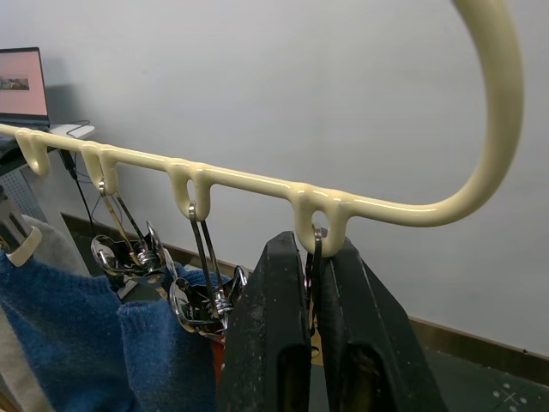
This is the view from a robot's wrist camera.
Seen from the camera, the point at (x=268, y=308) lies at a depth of 7 cm.
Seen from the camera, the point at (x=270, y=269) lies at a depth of 8 cm.
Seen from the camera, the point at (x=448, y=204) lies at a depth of 7 cm.
